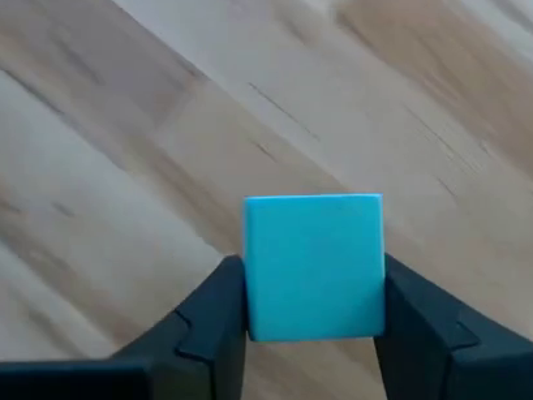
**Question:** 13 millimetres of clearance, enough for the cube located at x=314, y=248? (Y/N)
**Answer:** N

